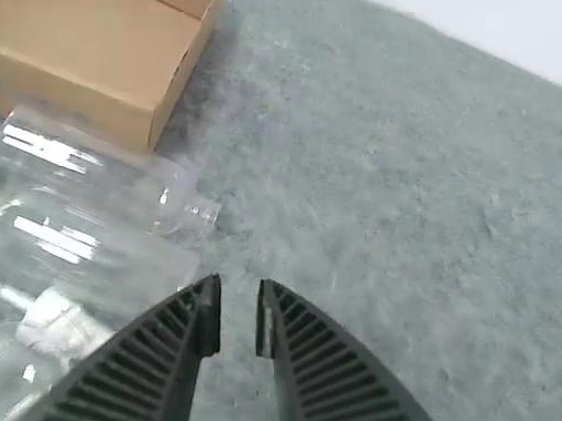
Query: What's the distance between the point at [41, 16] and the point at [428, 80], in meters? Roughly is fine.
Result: 0.31 m
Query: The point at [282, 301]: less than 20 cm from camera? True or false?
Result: True
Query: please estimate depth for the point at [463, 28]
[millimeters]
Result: 480 mm
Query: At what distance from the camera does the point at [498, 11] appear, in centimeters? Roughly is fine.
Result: 46 cm
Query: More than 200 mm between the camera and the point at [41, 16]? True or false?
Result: True
